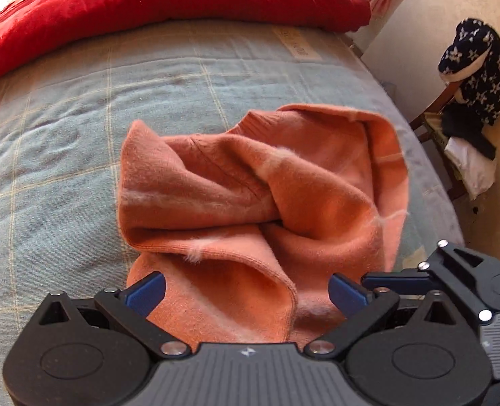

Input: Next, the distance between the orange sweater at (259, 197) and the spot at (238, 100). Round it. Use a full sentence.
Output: The segment joining the orange sweater at (259, 197) and the spot at (238, 100) has a length of 0.22 m.
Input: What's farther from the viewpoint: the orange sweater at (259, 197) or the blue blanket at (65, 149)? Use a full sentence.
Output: Comparing the orange sweater at (259, 197) with the blue blanket at (65, 149), the object at greater depth is the blue blanket.
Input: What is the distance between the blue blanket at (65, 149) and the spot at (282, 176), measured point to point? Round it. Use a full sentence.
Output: The blue blanket at (65, 149) and the spot at (282, 176) are 0.29 m apart.
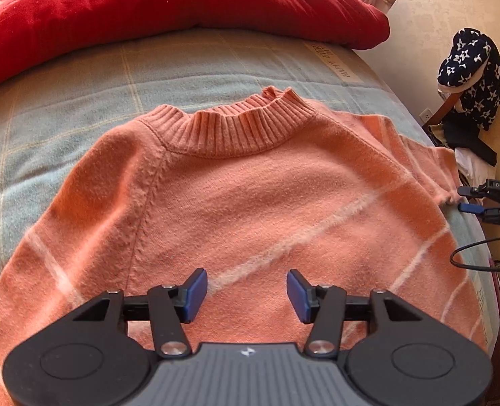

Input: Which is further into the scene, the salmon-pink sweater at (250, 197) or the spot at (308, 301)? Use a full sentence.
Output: Depth comparison of the salmon-pink sweater at (250, 197) and the spot at (308, 301): the farther is the salmon-pink sweater at (250, 197).
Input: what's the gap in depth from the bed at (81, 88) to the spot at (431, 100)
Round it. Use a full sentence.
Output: How much farther the spot at (431, 100) is than the bed at (81, 88) from the camera: 0.88 m.
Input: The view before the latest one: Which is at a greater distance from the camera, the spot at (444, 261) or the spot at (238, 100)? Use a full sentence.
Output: Checking the spot at (444, 261) against the spot at (238, 100), the farther from the camera turns out to be the spot at (238, 100).
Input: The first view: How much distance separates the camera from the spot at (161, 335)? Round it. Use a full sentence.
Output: The spot at (161, 335) lies at roughly 0.06 m from the camera.
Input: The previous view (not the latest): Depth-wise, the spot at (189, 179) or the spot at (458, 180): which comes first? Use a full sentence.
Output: The nearer to the camera, of the spot at (189, 179) and the spot at (458, 180), is the spot at (189, 179).
